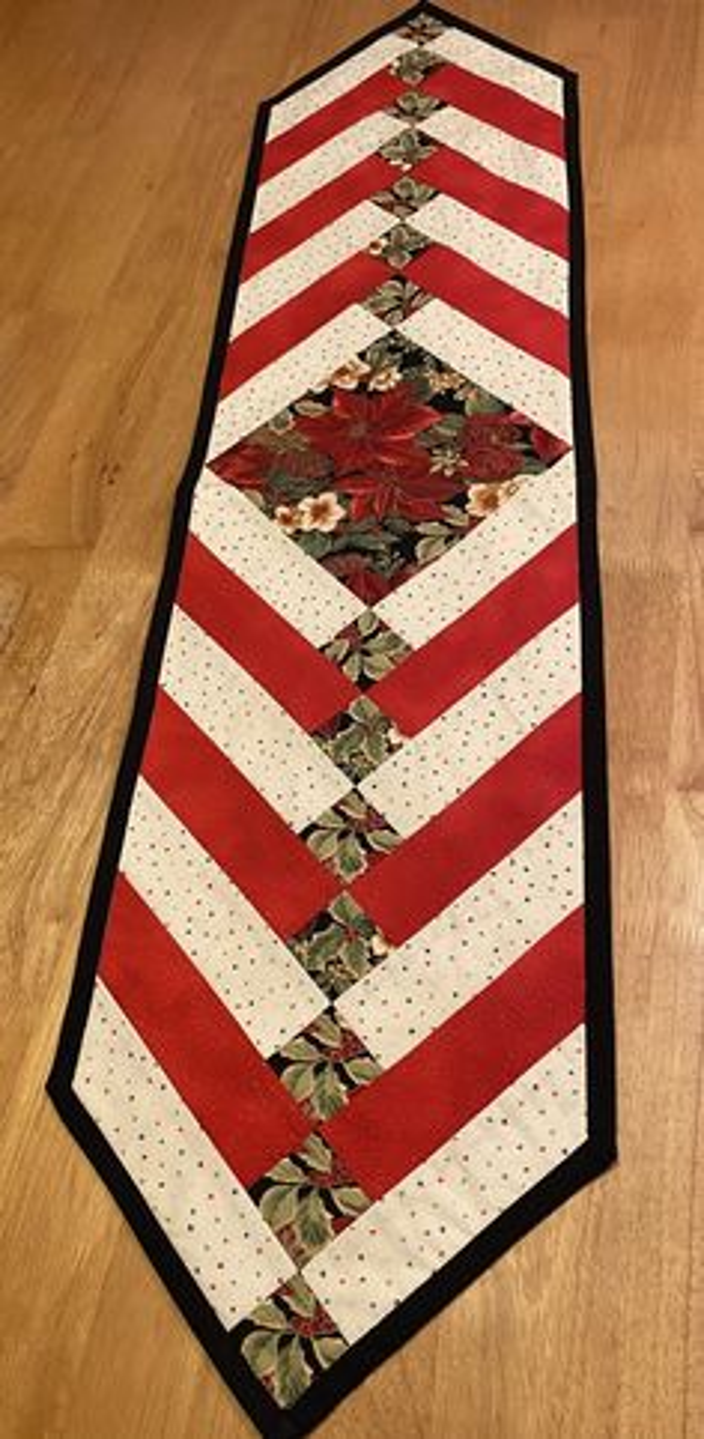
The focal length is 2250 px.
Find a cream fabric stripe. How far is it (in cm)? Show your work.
Position in the image: (177, 1165)
Edges: (90, 1007), (258, 1303)
Size in pixels = √((258 - 90)² + (1303 - 1007)²) = 340 px
Actual size ≈ 19.9 cm
Distance = focal length × actual size / size in pixels = 2250 × 19.9 / 340 = 131.7 cm
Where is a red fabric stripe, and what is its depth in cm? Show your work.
Position in the image: (198, 1040)
Edges: (114, 888), (275, 1159)
Size in pixels = √((275 - 114)² + (1159 - 888)²) = 315 px
Actual size ≈ 19.1 cm
Distance = focal length × actual size / size in pixels = 2250 × 19.1 / 315 = 136.4 cm
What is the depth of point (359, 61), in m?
1.892
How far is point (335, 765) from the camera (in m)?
1.450
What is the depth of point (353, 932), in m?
1.382
